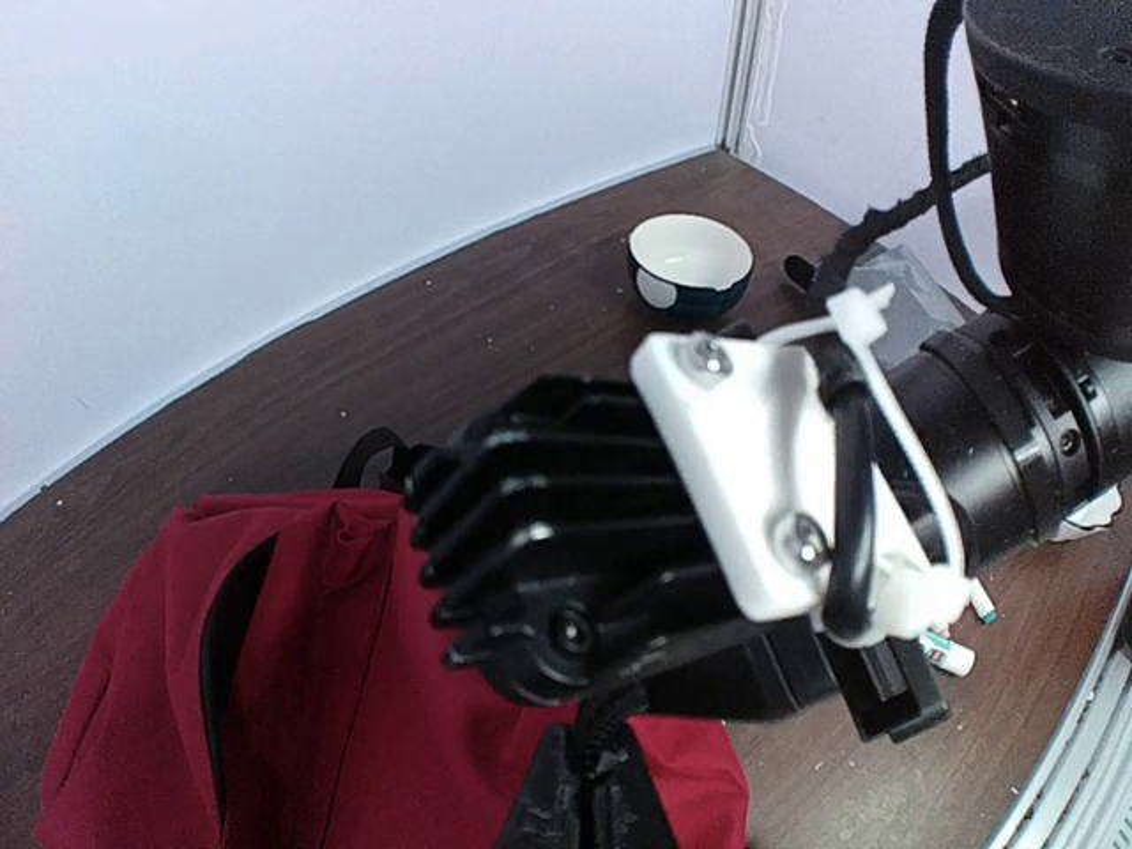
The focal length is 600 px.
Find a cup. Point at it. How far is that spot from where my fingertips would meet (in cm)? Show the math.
Where the fingertips would meet: pixel (588, 751), depth ~ 9.3 cm
Cup: pixel (690, 266), depth ~ 51.3 cm
Forward = object depth - fingertip depth = 51.3 - 9.3 = 42.0 cm
Right of the fingertips ~ 9.7 cm
Down from the fingertips ~ -21.1 cm
Distance = sqrt(forward**2 + right**2 + down**2) = sqrt(42.0**2 + 9.7**2 + (-21.1)**2) = 48.0 cm
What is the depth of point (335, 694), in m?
0.246
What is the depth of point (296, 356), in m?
0.514
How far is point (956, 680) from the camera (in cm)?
34.0
